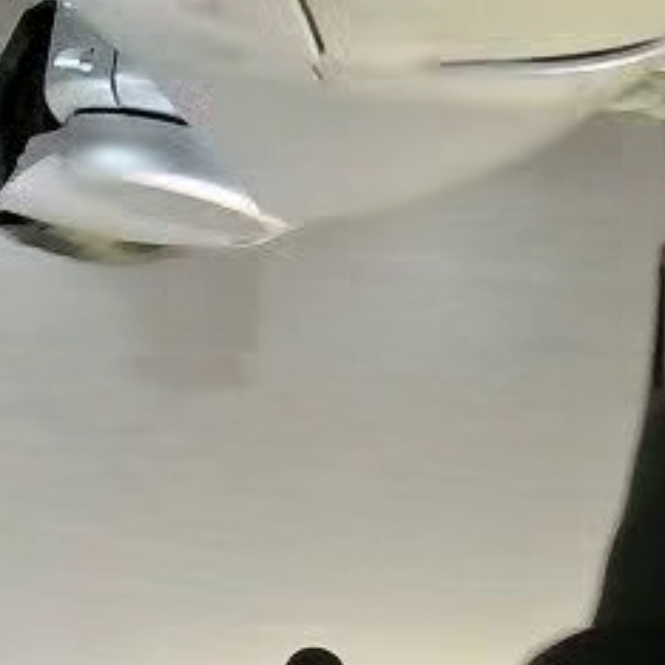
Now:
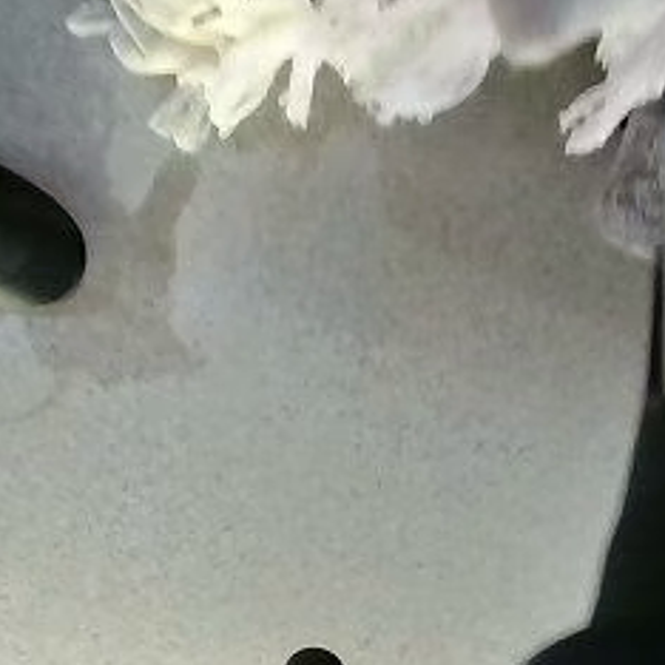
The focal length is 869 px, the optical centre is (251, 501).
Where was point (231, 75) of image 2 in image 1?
out of view
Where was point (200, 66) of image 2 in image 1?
out of view
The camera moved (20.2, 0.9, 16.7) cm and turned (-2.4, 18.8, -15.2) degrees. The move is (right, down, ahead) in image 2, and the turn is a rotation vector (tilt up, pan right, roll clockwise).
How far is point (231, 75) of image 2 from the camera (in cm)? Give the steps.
In image 1: out of view, so can't triangulate
Depth ≈ 41.8 cm
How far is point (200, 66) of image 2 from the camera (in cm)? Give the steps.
In image 1: out of view, so can't triangulate
Depth ≈ 42.2 cm
